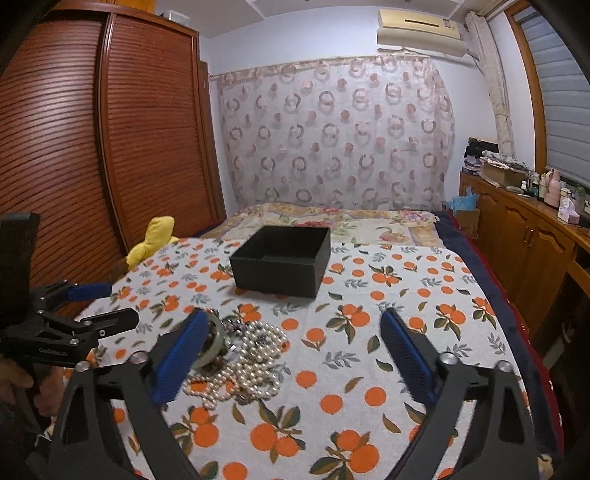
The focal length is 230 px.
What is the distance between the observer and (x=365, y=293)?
0.310 m

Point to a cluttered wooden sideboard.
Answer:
(523,235)

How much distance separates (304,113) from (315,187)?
0.747 m

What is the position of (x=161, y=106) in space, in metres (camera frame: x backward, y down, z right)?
(-0.861, -0.747, -0.693)

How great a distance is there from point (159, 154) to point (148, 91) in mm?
359

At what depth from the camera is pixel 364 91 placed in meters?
1.634

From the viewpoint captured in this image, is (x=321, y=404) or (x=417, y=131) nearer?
(x=321, y=404)

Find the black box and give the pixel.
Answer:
(283, 261)

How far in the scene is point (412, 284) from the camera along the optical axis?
31.2cm

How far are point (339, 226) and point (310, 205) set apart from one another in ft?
3.453

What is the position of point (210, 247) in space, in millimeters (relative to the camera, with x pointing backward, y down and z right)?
(-500, -3, -192)

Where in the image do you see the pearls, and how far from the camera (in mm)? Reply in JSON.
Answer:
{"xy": [251, 366], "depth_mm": 209}

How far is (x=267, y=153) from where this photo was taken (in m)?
2.129

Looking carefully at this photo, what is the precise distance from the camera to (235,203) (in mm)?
2469

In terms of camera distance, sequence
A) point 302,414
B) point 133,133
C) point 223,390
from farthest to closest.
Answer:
1. point 133,133
2. point 223,390
3. point 302,414

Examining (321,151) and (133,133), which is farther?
(321,151)

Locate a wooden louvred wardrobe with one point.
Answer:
(91, 148)

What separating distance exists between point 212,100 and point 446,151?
2406 millimetres

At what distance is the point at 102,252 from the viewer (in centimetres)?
69.5

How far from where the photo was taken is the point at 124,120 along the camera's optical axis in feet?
2.196

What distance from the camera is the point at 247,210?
1.526m
